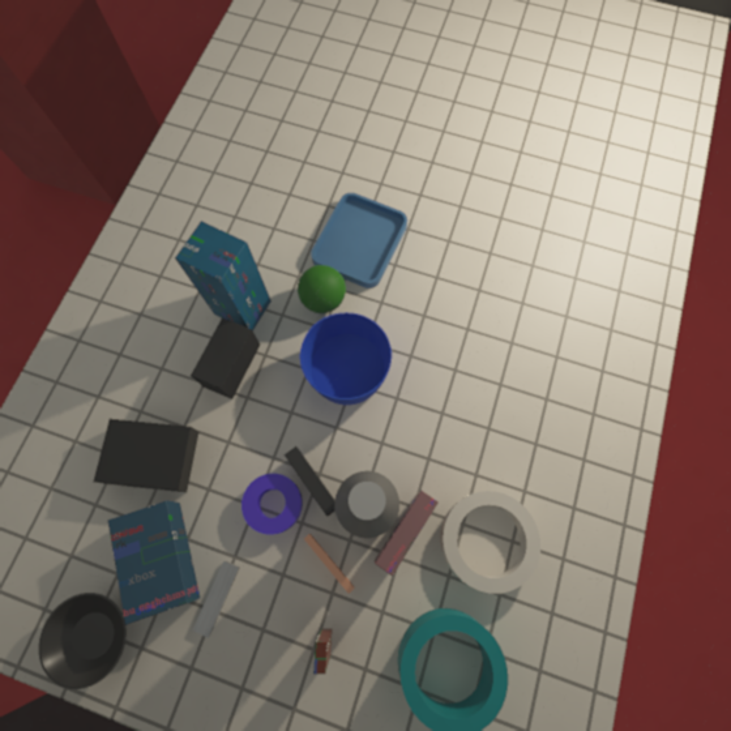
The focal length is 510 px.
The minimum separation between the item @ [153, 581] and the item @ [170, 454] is 12mm.
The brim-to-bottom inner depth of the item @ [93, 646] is 21mm.
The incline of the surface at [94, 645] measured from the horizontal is 0 degrees.
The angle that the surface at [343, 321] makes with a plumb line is 6 degrees.
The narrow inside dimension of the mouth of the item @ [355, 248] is 90mm.
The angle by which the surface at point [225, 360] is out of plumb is 89 degrees.
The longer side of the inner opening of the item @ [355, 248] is 110mm.
